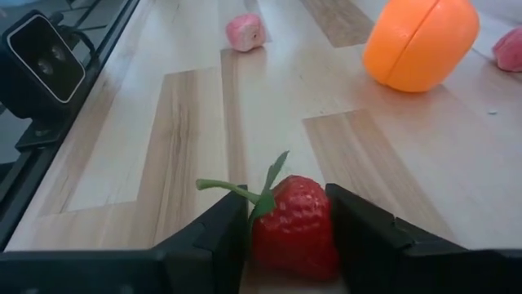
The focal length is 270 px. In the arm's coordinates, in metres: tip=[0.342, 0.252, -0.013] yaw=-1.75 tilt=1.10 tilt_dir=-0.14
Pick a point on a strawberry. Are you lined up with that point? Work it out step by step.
Strawberry: pixel (294, 224)
Spot straight below the gripper: (288, 194)
Gap right in the image ~ 0.001 m
Gap up in the image ~ -0.021 m
Image right, in the arm's axes = (cos(yaw), sin(yaw)) = (cos(-1.75), sin(-1.75)) = (-0.178, -0.984)
Image up, in the arm's axes = (-sin(yaw), cos(yaw)) = (0.984, -0.178)
Move = gap right * image right + gap up * image up = 0.001 * (-0.178, -0.984) + (-0.021) * (0.984, -0.178) = (-0.021, 0.003) m
Goal = tip + move = (0.342, 0.252) + (-0.021, 0.003) = (0.321, 0.255) m
Length of the move = sqrt((-0.021)**2 + 0.003**2) = 0.021 m
Lined up (within 0.02 m)? 0.021 >= 0.02, so no
